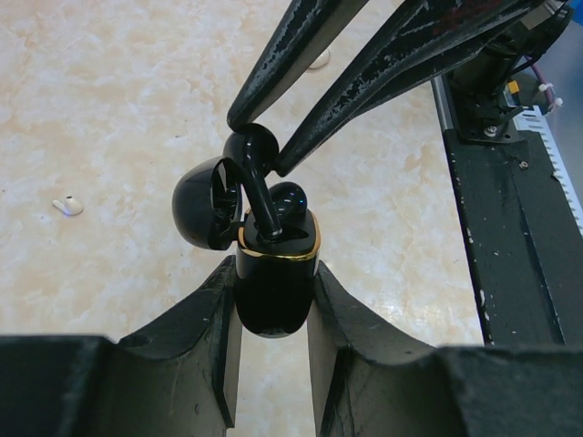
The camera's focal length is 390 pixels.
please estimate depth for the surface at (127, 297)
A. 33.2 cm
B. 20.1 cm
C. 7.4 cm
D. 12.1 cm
A.

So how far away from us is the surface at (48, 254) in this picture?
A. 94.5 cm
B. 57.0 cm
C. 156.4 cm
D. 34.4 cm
D.

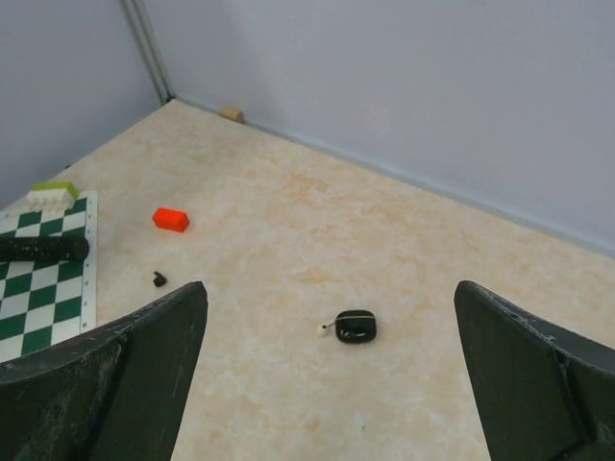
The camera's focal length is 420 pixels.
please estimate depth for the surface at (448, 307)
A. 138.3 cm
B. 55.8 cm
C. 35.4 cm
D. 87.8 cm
B.

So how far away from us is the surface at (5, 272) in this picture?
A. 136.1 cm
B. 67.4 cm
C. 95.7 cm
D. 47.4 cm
B.

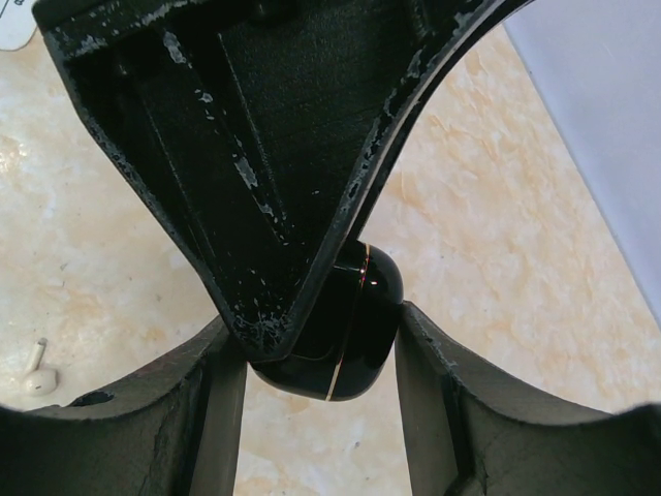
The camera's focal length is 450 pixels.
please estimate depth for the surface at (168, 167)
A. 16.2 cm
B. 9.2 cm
B.

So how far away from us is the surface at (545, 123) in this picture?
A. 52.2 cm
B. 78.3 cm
A.

